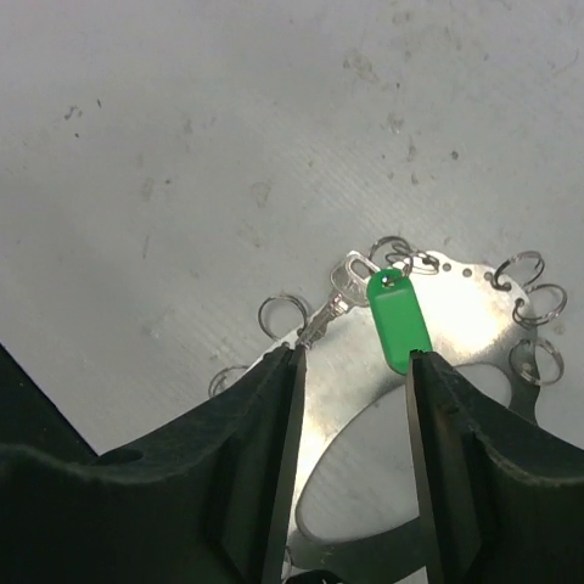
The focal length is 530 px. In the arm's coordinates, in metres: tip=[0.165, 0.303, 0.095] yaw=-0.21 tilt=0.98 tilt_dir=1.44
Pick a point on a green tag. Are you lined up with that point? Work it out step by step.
Green tag: at (399, 319)
Going straight down, the gripper lands at: (382, 352)
Error right in the image ≈ 0.008 m
Error up in the image ≈ 0.015 m
Image right, in the arm's axes = (cos(yaw), sin(yaw)) = (cos(-0.21), sin(-0.21)) = (0.978, -0.208)
Image up, in the arm's axes = (-sin(yaw), cos(yaw)) = (0.208, 0.978)
Move = error right × image right + error up × image up = 0.008 × (0.978, -0.208) + 0.015 × (0.208, 0.978) = (0.011, 0.013) m
New position = tip + move = (0.165, 0.303) + (0.011, 0.013) = (0.176, 0.316) m
Distance to move = √(0.011² + 0.013²) = 0.017 m
Lined up (within 0.02 m)? 0.017 < 0.02, so yes
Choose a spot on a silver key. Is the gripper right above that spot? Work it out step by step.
Silver key: at (348, 297)
Going straight down, the gripper lands at: (382, 352)
Error right in the image ≈ -0.016 m
Error up in the image ≈ 0.026 m
Image right, in the arm's axes = (cos(yaw), sin(yaw)) = (cos(-0.21), sin(-0.21)) = (0.978, -0.208)
Image up, in the arm's axes = (-sin(yaw), cos(yaw)) = (0.208, 0.978)
Move = error right × image right + error up × image up = -0.016 × (0.978, -0.208) + 0.026 × (0.208, 0.978) = (-0.010, 0.029) m
New position = tip + move = (0.165, 0.303) + (-0.010, 0.029) = (0.155, 0.332) m
Distance to move = √((-0.010)² + 0.029²) = 0.031 m
Lined up (within 0.02 m)? 0.031 ≥ 0.02, so no
